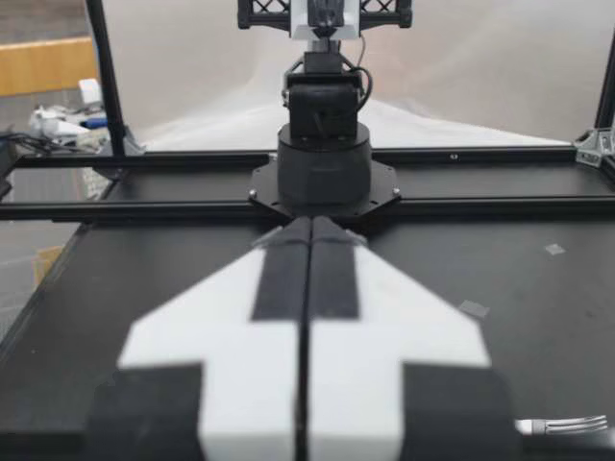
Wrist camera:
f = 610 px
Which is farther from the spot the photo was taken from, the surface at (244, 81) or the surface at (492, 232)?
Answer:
It would be the surface at (244, 81).
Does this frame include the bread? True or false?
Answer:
false
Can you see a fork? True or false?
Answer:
true
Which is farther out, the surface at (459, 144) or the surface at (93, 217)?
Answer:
That's the surface at (459, 144).
